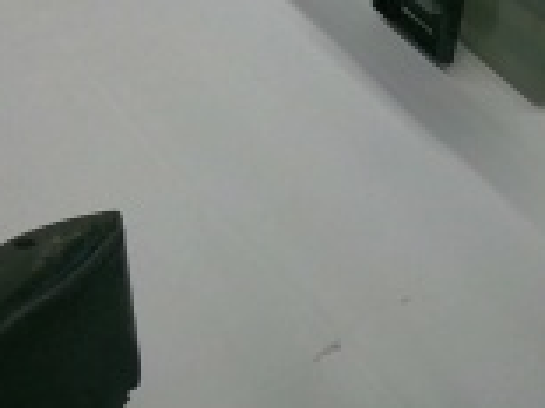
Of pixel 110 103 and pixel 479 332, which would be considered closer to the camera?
pixel 479 332

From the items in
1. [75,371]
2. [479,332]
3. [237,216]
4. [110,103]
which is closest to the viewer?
[75,371]

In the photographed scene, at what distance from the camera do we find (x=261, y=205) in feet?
0.585

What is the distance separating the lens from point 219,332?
0.165 m

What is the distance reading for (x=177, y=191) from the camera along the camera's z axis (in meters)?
0.184

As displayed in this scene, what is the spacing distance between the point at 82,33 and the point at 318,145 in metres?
0.072

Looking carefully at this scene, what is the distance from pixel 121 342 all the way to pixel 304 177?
3.76 inches

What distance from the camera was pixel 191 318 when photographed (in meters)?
0.168

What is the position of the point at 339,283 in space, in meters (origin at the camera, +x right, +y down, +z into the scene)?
(0.015, 0.017, 0.166)

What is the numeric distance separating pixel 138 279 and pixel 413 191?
63 mm

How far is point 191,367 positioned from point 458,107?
8.6cm

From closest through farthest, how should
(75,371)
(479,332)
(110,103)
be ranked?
(75,371) → (479,332) → (110,103)

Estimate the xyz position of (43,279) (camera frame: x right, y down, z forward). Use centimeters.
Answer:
(-2.1, 0.7, 7.8)

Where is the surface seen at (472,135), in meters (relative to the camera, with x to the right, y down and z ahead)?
(0.048, -0.017, 0.179)

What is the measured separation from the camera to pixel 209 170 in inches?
7.31

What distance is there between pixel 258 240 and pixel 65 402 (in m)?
0.097

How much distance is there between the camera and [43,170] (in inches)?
7.59

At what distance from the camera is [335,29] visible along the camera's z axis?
201mm

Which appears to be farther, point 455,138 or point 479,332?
point 455,138

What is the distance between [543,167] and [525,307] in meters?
0.036

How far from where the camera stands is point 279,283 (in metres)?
0.168

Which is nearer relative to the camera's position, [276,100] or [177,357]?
[177,357]

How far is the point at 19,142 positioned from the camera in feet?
0.649
